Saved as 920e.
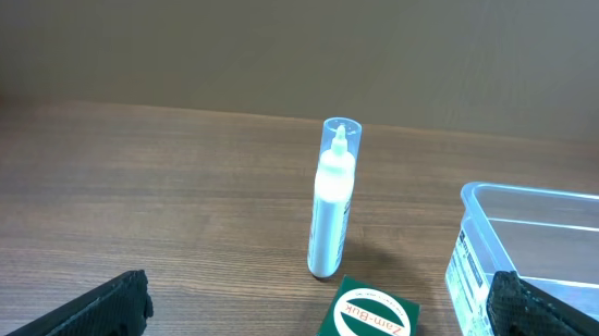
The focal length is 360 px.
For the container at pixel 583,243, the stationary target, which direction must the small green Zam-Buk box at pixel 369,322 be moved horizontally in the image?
Right.
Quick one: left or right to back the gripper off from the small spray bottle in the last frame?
Left.
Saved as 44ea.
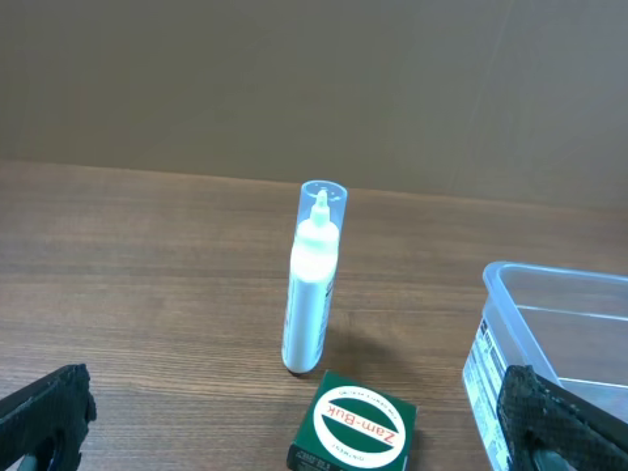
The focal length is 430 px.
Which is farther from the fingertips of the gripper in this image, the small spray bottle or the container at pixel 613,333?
The container.
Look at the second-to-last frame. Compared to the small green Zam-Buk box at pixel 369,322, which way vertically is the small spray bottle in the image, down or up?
Up.
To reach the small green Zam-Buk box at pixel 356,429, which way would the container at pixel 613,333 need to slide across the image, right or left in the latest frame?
Left.
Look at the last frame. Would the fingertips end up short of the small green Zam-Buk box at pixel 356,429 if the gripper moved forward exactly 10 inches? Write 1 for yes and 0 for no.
0
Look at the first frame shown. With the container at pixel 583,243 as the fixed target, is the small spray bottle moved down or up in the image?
Down.
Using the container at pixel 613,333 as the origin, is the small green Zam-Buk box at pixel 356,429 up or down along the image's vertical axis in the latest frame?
Down.
